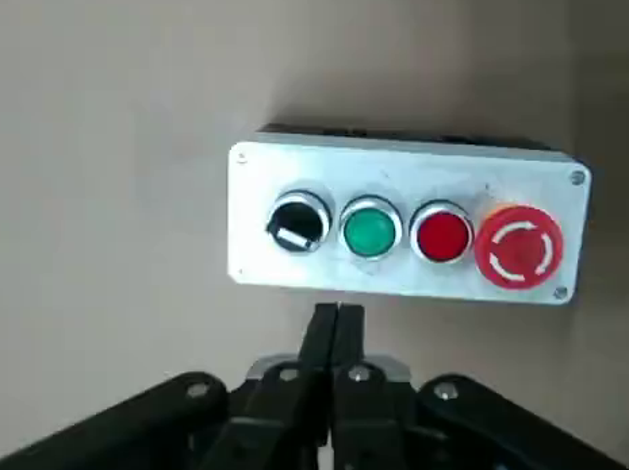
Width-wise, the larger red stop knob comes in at 4 centimetres.
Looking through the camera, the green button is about 24 centimetres away.
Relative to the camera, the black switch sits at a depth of 24 centimetres.
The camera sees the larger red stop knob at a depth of 23 centimetres.
